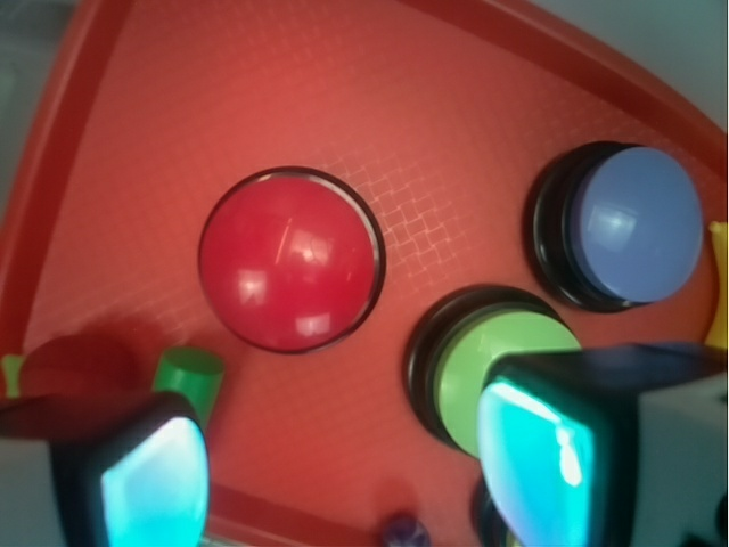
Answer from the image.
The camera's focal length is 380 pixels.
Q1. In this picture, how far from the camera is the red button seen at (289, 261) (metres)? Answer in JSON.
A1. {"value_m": 0.148}

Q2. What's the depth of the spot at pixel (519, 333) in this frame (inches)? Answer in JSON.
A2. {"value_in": 6.2}

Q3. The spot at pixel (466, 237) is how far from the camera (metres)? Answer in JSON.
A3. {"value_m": 0.187}

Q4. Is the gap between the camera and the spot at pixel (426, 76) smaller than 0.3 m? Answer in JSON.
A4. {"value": true}

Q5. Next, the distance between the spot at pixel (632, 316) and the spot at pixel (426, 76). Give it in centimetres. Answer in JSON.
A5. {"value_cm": 17.0}

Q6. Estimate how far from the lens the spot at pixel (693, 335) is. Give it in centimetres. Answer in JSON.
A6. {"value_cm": 20.4}

